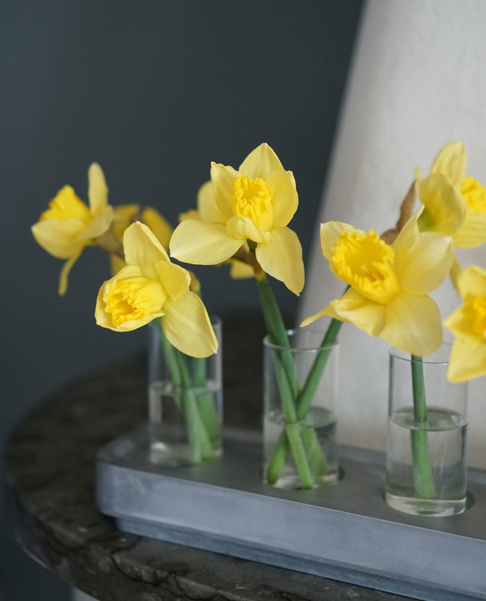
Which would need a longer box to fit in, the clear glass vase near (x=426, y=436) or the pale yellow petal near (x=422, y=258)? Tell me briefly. The clear glass vase is the bigger object.
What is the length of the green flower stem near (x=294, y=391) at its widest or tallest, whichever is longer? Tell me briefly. Looks like 12.9 cm.
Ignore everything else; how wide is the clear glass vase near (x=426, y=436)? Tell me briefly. Just about 4.5 cm.
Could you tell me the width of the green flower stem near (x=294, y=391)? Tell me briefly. That'd be about 0.8 cm.
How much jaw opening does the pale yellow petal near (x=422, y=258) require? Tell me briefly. Maybe 3.0 cm.
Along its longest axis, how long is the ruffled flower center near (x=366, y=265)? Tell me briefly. I'd guess 4.2 cm.
